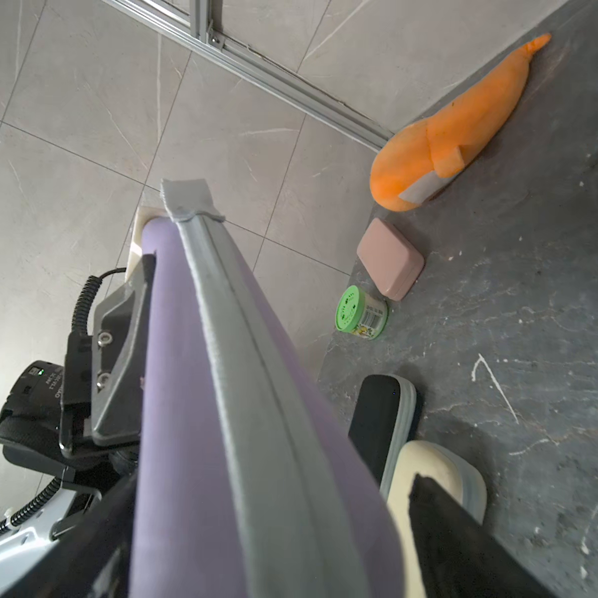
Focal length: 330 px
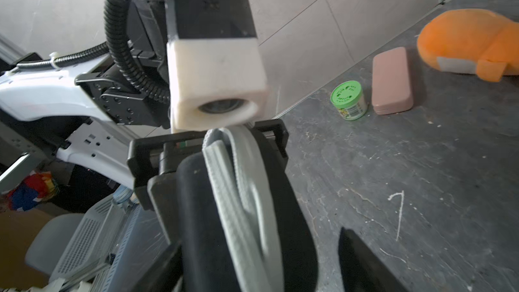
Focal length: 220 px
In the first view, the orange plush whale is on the right.
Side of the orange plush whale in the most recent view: right.
